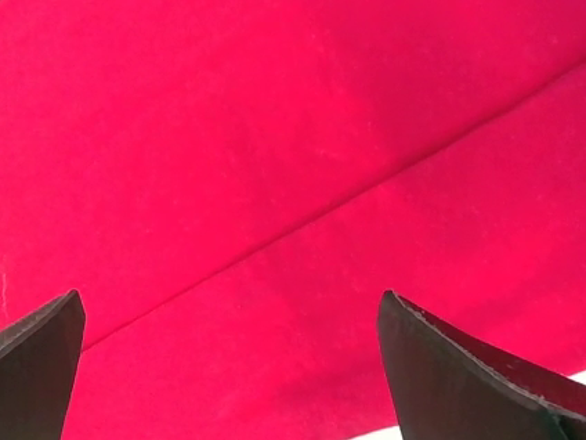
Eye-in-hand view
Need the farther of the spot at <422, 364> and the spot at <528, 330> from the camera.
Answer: spot at <528, 330>
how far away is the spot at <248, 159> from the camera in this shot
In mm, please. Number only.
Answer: 306
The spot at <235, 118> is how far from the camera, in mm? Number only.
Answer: 307
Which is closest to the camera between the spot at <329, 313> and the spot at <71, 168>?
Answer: spot at <329, 313>
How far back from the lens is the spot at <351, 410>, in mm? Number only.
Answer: 296
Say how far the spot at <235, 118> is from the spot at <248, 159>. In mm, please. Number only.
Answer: 25
